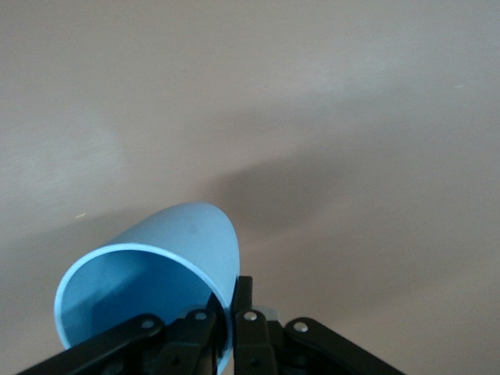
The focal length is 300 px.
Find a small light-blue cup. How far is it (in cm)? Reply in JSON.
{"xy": [162, 269], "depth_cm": 20.9}
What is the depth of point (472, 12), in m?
0.351
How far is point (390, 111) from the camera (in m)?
0.347
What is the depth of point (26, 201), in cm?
28.2
